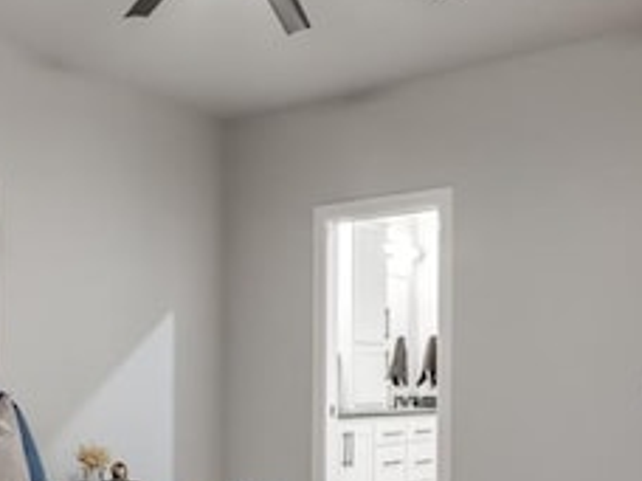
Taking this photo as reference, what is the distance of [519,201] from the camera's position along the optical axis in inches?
185

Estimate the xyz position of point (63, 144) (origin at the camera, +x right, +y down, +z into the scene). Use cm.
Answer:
(-131, -47, 479)

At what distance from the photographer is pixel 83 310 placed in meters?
4.76

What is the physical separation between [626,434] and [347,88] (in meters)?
2.36

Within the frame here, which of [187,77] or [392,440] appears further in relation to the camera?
[392,440]

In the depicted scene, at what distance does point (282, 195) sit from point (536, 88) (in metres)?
1.61

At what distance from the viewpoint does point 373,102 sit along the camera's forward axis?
528 centimetres

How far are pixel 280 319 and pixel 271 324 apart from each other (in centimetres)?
7

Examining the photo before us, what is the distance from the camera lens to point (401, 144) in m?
5.14

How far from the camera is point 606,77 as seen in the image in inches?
178

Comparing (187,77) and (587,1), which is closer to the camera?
(587,1)

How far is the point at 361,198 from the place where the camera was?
17.2ft

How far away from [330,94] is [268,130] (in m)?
0.52

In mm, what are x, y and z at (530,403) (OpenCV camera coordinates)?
(1025, 811, 4521)

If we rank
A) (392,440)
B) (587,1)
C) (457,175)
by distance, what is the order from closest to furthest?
(587,1), (457,175), (392,440)

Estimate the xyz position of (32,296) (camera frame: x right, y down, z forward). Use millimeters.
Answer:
(-1417, 285, 4502)

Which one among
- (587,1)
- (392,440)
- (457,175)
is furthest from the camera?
(392,440)

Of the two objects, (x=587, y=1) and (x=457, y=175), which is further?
(x=457, y=175)

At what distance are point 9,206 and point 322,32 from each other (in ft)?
5.52

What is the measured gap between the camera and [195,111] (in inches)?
222

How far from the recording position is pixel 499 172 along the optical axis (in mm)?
4784

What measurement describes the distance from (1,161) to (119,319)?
1.04 metres

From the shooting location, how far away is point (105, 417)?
4791 mm
